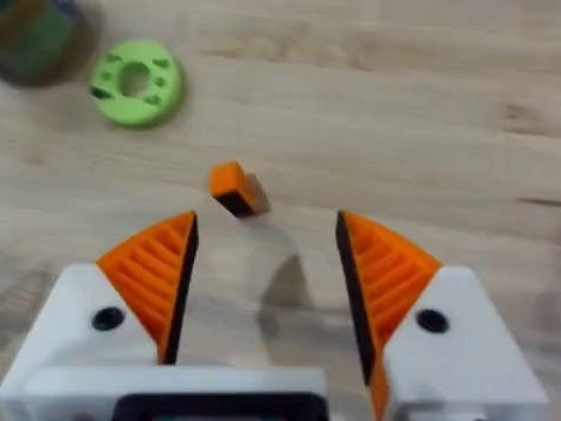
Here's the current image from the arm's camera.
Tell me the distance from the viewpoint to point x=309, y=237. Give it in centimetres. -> 38.9 centimetres
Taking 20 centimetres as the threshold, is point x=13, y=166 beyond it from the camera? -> yes
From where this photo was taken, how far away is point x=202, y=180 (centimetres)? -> 41.3 centimetres
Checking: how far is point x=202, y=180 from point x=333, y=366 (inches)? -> 8.1 inches
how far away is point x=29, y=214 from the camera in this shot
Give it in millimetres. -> 425 millimetres
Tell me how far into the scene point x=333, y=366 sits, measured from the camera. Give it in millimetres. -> 362 millimetres
